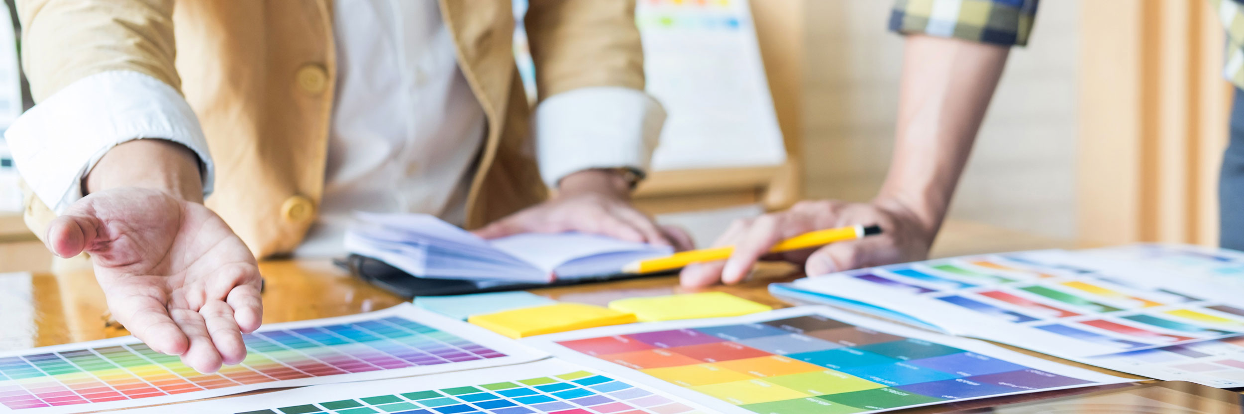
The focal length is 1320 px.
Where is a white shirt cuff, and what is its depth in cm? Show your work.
Position in the image: (596, 130)
Edges: (536, 142), (665, 117)
Size in the image = √((665 − 536)² + (142 − 117)²) = 131 px
Real size ≈ 11.2 cm
Depth = focal length × real size / size in the image = 1320 × 11.2 / 131 = 112.9 cm
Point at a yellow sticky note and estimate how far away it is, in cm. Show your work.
Position in the image: (550, 320)
Edges: (466, 321), (633, 315)
Size in the image = √((633 − 466)² + (321 − 315)²) = 167 px
Real size ≈ 9.6 cm
Depth = focal length × real size / size in the image = 1320 × 9.6 / 167 = 75.9 cm
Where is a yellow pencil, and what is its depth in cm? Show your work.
Position in the image: (727, 250)
Edges: (622, 270), (879, 228)
Size in the image = √((879 − 622)² + (270 − 228)²) = 260 px
Real size ≈ 18.0 cm
Depth = focal length × real size / size in the image = 1320 × 18.0 / 260 = 91.4 cm
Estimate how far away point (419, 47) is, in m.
1.079
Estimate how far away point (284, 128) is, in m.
1.042
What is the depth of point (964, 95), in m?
1.064
